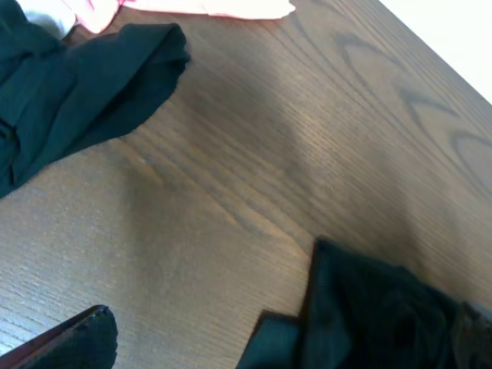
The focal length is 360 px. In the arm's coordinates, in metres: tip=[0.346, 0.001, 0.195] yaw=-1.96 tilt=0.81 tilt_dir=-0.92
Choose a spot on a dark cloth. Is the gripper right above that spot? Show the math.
Dark cloth: at (31, 98)
Spot straight below the gripper: (148, 289)
Offset right in the picture ≈ -0.087 m
Offset up in the picture ≈ 0.115 m
Picture right, in the arm's axes = (cos(yaw), sin(yaw)) = (cos(-1.96), sin(-1.96)) = (-0.379, -0.925)
Picture up, in the arm's axes = (-sin(yaw), cos(yaw)) = (0.925, -0.379)
Move = offset right × picture right + offset up × picture up = -0.087 × (-0.379, -0.925) + 0.115 × (0.925, -0.379) = (0.139, 0.037) m
Target = tip + move = (0.346, 0.001) + (0.139, 0.037) = (0.485, 0.038) m
Distance to move = √(0.139² + 0.037²) = 0.144 m
Lined up (within 0.02 m)? 0.144 ≥ 0.02, so no
